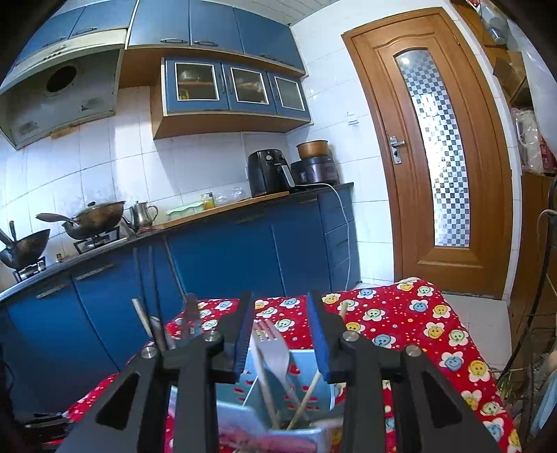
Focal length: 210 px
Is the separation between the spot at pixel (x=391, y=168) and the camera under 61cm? no
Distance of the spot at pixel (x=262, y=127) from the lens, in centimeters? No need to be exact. 139
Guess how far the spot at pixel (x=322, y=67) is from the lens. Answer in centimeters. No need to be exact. 120
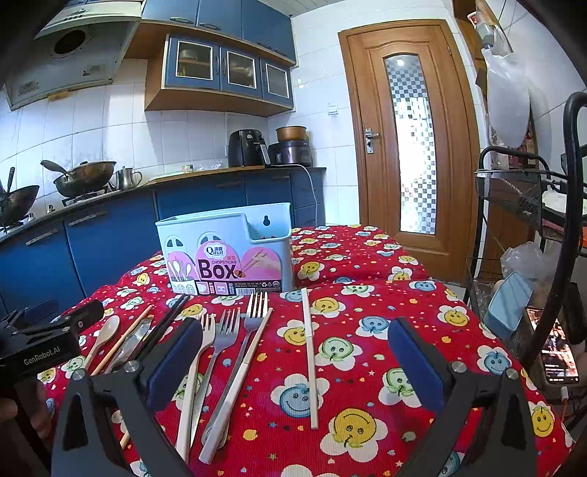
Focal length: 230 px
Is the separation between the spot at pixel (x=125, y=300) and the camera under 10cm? no
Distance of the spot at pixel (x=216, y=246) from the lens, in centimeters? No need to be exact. 27
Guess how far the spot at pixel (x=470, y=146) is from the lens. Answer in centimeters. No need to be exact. 94
